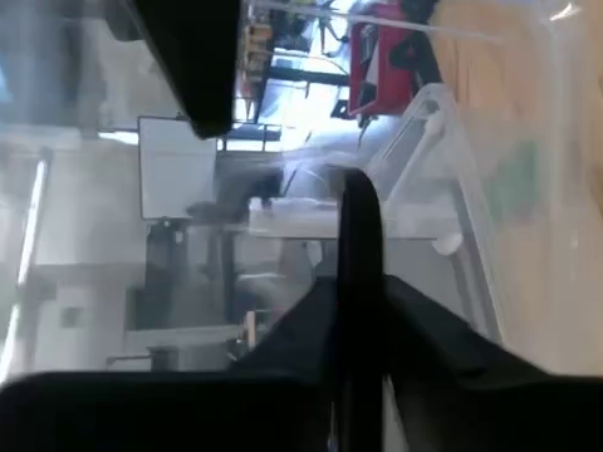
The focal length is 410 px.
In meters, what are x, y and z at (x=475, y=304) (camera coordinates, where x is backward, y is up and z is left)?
(-0.493, -0.098, -0.217)

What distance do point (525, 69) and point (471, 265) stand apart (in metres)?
0.237

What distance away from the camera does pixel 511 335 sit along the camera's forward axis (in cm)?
44.9

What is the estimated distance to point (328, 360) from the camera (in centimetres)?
6.4

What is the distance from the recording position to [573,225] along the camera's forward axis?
374 mm

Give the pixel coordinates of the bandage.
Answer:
(515, 182)

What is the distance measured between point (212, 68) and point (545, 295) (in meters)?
0.418

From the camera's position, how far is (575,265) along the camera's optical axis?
0.370 metres

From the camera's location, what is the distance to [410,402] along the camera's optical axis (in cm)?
8.2

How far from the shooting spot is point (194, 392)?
0.116ft

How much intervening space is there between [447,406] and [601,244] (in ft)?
1.229

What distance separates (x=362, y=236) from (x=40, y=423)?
72mm

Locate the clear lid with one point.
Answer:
(415,224)

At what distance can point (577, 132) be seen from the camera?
375 millimetres

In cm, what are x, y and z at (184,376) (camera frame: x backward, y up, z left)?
(-3.6, -1.3, 1.0)

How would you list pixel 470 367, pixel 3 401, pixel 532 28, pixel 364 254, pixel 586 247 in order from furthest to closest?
pixel 532 28, pixel 586 247, pixel 364 254, pixel 470 367, pixel 3 401

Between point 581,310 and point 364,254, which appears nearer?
point 364,254

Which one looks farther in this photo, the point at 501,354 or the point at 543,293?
the point at 543,293

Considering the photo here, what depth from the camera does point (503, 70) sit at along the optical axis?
0.473 meters
